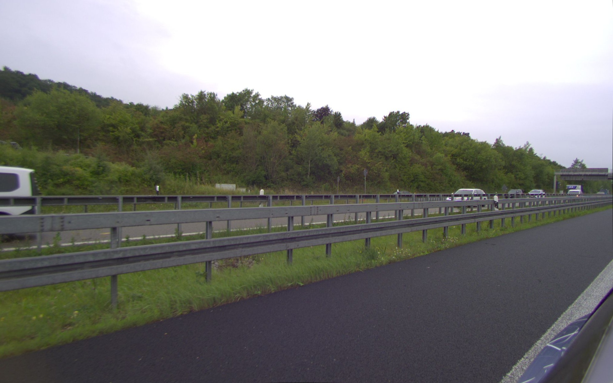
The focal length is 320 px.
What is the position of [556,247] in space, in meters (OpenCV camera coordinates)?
(6.56, 1.50, 8.20)

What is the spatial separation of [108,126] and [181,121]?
33.9ft

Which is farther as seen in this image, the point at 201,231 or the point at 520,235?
the point at 520,235

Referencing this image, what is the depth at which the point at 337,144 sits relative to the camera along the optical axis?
174ft

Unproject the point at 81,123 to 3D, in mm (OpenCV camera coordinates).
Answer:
(-30283, -8467, 43391)

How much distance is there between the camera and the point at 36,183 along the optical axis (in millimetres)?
7945

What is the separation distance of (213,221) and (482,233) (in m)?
8.96

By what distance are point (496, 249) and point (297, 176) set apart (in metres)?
39.2

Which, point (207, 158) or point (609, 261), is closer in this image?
point (609, 261)

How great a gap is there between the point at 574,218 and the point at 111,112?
180 ft

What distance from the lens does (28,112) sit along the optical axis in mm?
39175

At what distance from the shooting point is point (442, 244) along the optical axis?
8.34 metres

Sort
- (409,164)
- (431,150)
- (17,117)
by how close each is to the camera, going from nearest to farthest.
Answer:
(17,117)
(409,164)
(431,150)

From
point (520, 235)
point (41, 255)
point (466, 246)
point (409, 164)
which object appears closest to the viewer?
point (41, 255)

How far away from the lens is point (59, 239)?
6.14 metres

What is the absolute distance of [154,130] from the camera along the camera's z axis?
46.8 m

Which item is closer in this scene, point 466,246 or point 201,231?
point 466,246

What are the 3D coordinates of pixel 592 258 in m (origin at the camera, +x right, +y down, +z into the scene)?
(6.35, 1.48, 6.94)

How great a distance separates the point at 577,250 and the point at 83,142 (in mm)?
53151

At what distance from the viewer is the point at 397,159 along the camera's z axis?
191ft

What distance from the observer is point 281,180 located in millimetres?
46231

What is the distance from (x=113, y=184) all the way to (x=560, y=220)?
24.1 metres

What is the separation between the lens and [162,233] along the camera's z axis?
899 cm
